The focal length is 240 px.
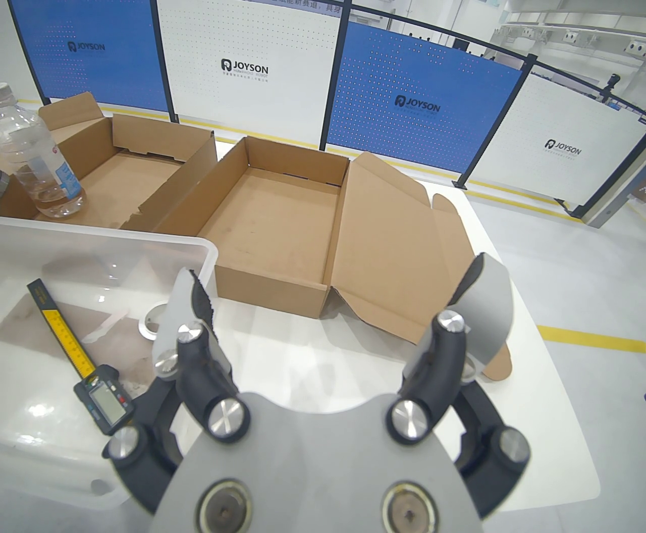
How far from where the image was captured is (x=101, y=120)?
1.400 feet

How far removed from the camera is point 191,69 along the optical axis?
1.985 m

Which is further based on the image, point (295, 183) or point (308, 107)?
point (308, 107)

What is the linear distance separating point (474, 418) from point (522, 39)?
3731mm

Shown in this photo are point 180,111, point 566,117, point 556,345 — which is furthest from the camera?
point 180,111

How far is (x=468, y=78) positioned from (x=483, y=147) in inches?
24.07

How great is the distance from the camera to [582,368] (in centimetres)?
113.4

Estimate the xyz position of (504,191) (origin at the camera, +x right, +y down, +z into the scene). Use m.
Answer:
(1.863, -0.664, 2.401)

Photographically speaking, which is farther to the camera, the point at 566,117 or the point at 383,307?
the point at 566,117

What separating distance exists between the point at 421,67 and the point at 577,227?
6.880 ft

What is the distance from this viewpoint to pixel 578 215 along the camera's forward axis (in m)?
2.315

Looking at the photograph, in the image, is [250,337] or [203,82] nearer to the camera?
[250,337]

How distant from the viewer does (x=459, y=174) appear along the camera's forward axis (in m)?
2.377

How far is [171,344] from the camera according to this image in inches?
3.07

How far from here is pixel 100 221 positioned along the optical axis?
0.347m

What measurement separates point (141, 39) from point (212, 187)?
2.599 meters

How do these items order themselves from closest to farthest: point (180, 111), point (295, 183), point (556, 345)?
point (295, 183) → point (556, 345) → point (180, 111)

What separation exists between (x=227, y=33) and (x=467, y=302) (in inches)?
101.33

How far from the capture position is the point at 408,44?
67.78 inches

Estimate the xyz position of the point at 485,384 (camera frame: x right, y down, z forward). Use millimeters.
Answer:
(198, 156, 281)

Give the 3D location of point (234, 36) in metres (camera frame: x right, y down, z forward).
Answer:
(-0.687, -1.725, 1.796)

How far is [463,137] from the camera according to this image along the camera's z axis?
2118 mm

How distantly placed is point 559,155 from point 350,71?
2.029 m
